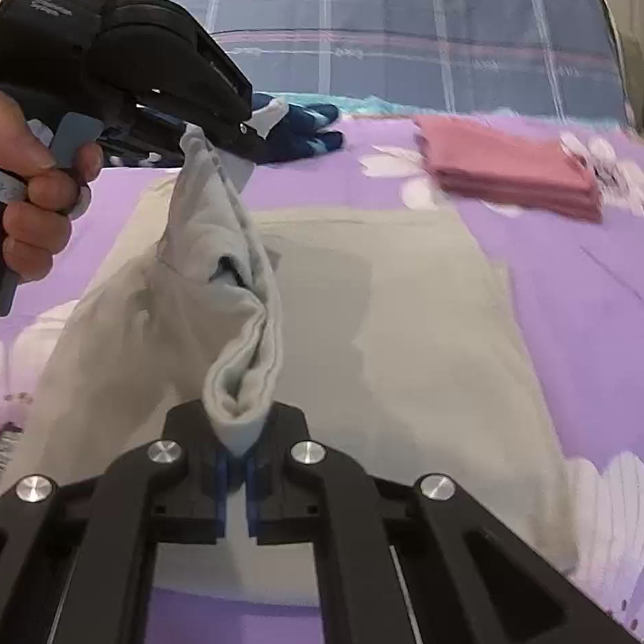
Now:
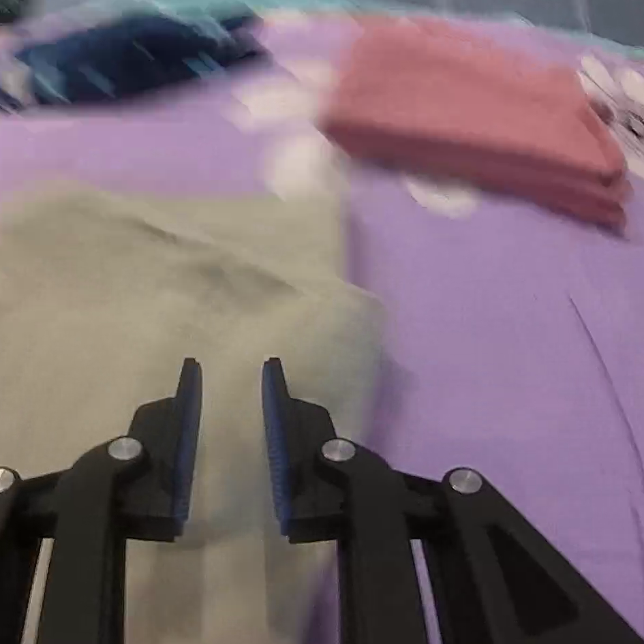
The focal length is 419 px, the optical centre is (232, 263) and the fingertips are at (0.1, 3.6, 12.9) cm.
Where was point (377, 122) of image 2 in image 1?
[462, 168]
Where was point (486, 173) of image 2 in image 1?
[520, 194]
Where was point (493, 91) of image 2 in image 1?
[515, 153]
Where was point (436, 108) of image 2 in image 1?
[489, 162]
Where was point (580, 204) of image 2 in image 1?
[574, 209]
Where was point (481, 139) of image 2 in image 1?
[517, 176]
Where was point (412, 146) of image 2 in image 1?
[481, 182]
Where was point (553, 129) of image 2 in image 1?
[552, 170]
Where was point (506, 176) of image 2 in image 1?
[531, 196]
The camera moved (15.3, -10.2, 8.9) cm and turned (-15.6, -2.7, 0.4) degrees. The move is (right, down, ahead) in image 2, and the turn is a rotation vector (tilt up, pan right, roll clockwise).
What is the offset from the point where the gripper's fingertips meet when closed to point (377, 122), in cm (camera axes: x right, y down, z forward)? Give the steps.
Match in image 1: (462, 168)
Lens distortion: too large to triangulate
Estimated depth ≈ 21.2 cm
Right of the camera ≈ 8.0 cm
Down from the camera ≈ -7.8 cm
Offset = (right, down, depth) − fingertips = (8.0, -7.8, 21.2) − (0.1, 3.6, 12.9) = (7.9, -11.4, 8.3) cm
Would the fingertips close on that exact spot? no
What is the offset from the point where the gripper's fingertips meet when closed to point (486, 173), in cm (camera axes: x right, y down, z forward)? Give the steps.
Match in image 1: (520, 194)
Lens distortion: too large to triangulate
Estimated depth ≈ 19.8 cm
Right of the camera ≈ 14.1 cm
Down from the camera ≈ -5.0 cm
Offset = (right, down, depth) − fingertips = (14.1, -5.0, 19.8) − (0.1, 3.6, 12.9) = (14.0, -8.6, 6.9) cm
Would the fingertips close on that exact spot? no
